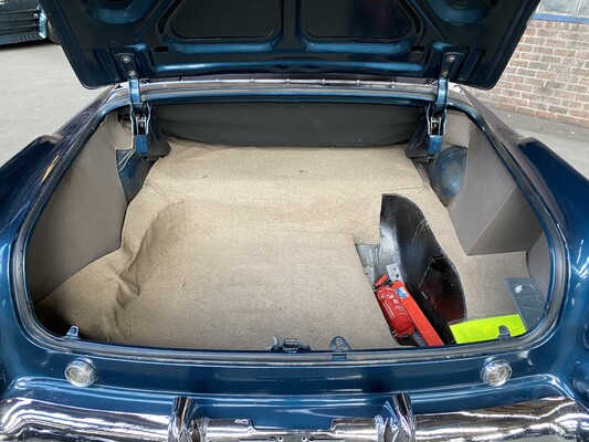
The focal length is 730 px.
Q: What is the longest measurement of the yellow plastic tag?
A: 0.2 m
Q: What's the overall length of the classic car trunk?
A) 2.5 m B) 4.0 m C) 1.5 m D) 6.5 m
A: C
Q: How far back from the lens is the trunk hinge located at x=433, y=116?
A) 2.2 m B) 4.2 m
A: A
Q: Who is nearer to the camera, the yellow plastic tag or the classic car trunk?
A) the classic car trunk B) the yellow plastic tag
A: B
